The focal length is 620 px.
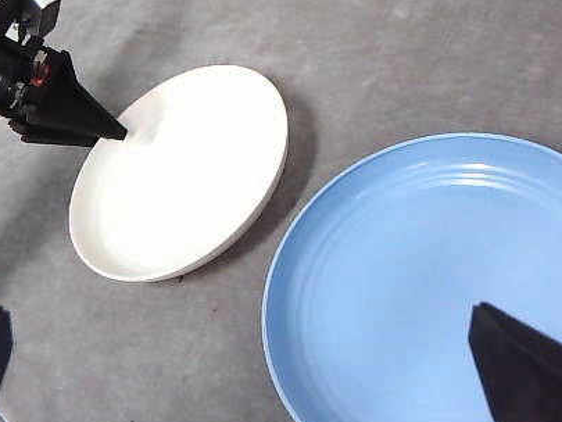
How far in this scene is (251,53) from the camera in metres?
0.548

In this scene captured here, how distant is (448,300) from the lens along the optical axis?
0.350 m

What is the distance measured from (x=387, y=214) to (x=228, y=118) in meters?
0.174

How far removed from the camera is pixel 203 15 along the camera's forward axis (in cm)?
61.2

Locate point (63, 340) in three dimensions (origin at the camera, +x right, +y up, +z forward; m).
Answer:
(-0.164, -0.098, 0.471)

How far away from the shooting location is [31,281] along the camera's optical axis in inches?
20.58

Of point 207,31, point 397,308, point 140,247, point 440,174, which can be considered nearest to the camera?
point 397,308

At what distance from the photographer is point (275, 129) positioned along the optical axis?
1.502 ft

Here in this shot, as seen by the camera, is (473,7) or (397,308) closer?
(397,308)

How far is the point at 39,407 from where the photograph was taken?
0.446 m

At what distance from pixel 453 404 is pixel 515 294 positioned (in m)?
0.065

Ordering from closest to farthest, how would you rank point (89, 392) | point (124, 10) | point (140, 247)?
1. point (89, 392)
2. point (140, 247)
3. point (124, 10)

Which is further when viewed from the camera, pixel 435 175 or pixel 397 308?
pixel 435 175

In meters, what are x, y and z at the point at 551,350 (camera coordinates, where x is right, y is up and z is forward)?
(0.043, -0.022, 0.104)

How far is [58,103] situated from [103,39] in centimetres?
22.2

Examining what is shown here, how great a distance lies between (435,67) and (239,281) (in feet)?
0.666

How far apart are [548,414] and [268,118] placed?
383mm

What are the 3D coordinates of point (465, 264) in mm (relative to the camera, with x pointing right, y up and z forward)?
(101, -29, 355)

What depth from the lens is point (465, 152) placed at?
375 millimetres

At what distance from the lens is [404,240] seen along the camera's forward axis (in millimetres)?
377

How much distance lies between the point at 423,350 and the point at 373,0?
11.73 inches

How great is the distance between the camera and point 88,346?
17.93 inches
